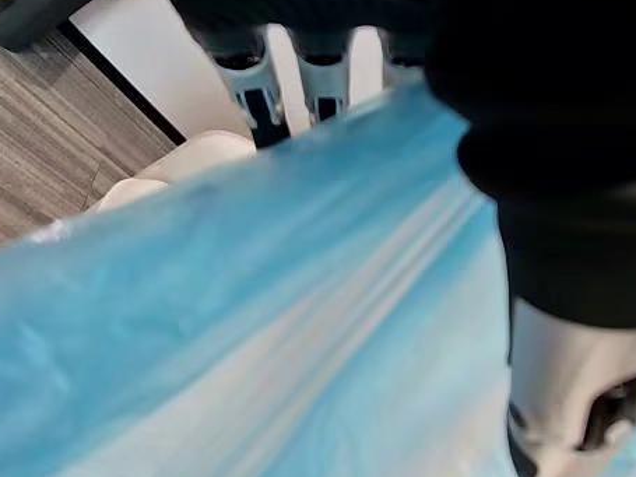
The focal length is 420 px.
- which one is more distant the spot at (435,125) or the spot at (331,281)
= spot at (331,281)
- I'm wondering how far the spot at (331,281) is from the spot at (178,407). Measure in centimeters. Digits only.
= 8.3
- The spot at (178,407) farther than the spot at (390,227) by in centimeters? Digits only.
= 3.7
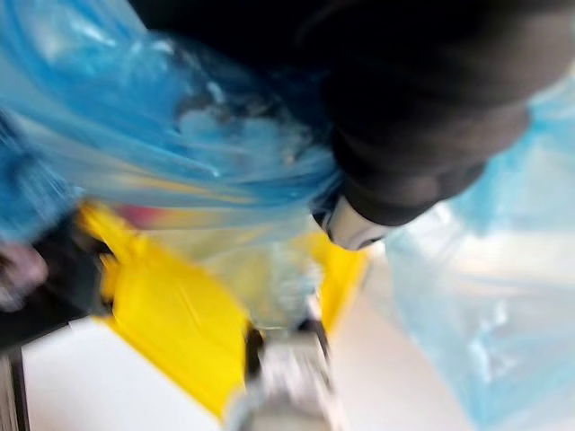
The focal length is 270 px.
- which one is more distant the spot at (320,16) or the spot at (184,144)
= spot at (184,144)
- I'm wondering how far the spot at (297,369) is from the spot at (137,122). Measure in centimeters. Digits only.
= 13.7
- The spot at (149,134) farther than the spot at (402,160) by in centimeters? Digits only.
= 2.9
